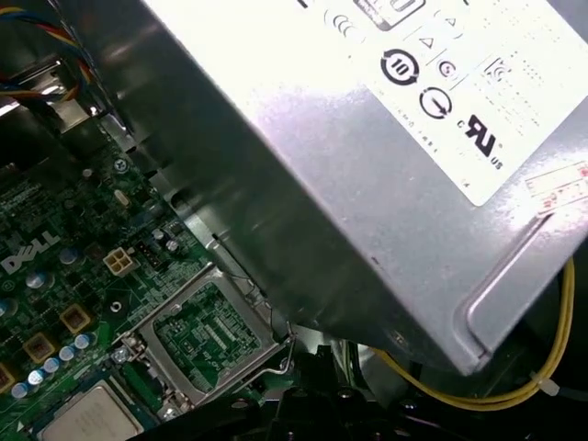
> The metal socket cover at (207, 341) — depth?
0.177 m
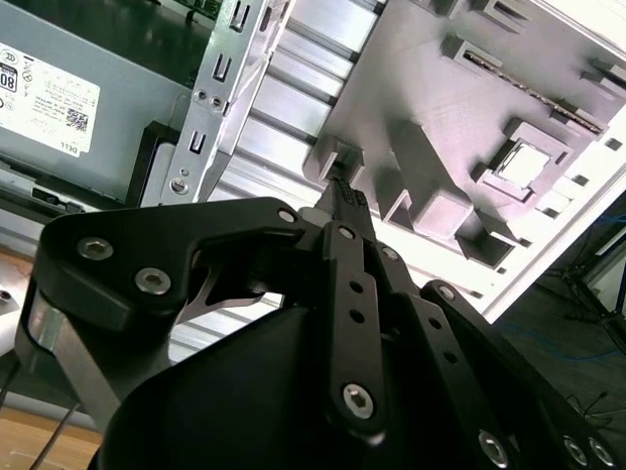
> Pixel (502, 47) — depth?
0.312 m
